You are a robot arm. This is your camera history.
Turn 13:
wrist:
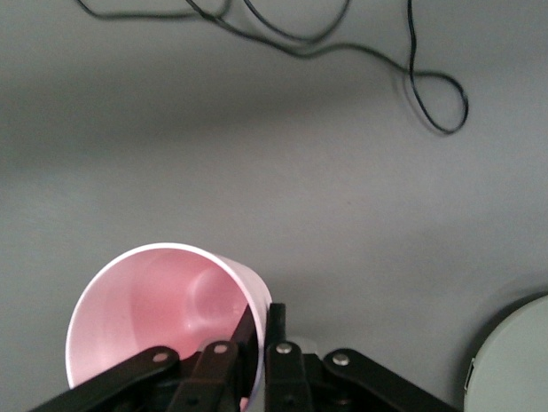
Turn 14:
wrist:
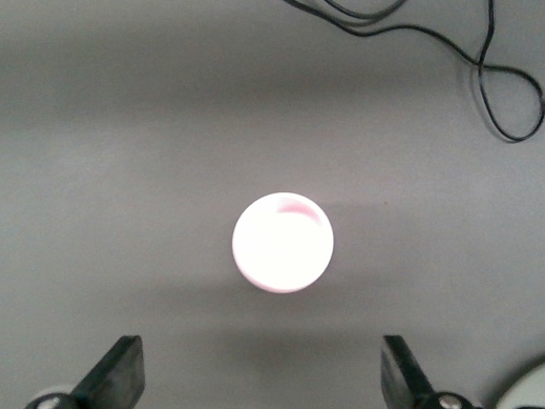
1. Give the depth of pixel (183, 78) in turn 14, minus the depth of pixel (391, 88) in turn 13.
57 millimeters
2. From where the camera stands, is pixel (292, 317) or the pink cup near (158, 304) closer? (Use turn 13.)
the pink cup near (158, 304)
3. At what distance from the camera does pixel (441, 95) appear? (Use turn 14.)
368 millimeters
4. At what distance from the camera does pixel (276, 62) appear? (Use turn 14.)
394 millimeters
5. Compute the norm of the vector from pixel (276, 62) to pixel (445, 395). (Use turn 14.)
348 millimeters
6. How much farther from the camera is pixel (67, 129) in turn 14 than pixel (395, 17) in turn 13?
81 millimeters
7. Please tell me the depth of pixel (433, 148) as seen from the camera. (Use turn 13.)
354 millimeters
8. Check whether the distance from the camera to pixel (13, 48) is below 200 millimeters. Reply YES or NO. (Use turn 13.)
NO
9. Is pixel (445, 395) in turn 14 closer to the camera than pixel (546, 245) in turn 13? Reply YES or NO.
YES
